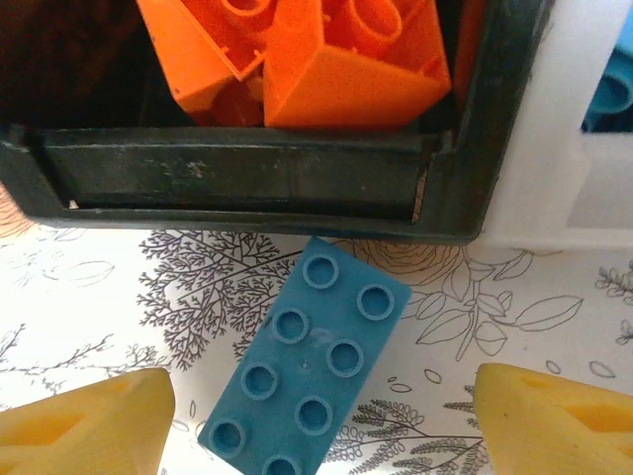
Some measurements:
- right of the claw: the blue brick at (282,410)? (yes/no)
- no
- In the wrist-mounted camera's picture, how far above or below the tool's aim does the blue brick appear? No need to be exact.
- 1 centimeter down
